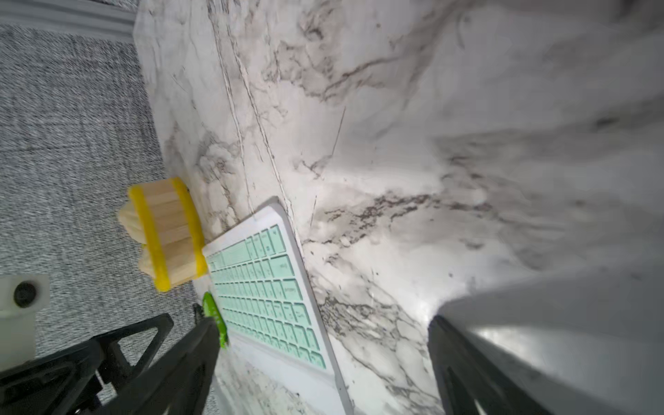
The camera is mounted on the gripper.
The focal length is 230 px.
Prompt: Ignoring left-right and up-down, how far ahead of the fingers along the gripper's axis is the green packet near x=208, y=298? Use centimeters. Roughly is fine. Don't use digits.
Response: twenty-two centimetres

Prompt: Lateral shift needed to align the end effector with the green packet near x=208, y=298? Use centimeters. Roughly is fine. Don't use digits.
Response: left by twenty centimetres

